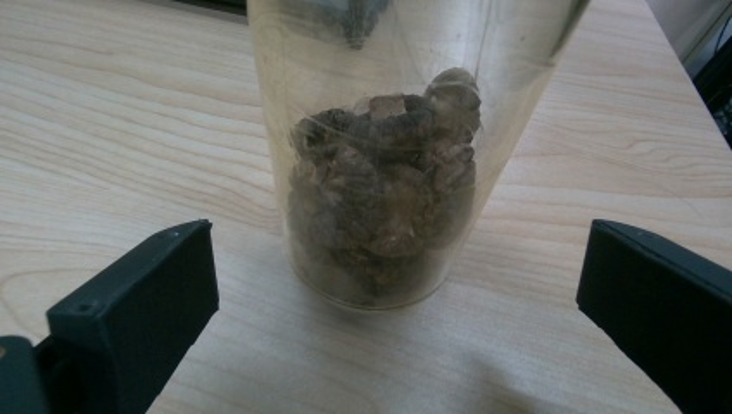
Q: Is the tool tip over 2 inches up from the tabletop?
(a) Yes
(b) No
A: (b)
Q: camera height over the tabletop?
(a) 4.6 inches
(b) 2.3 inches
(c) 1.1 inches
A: (a)
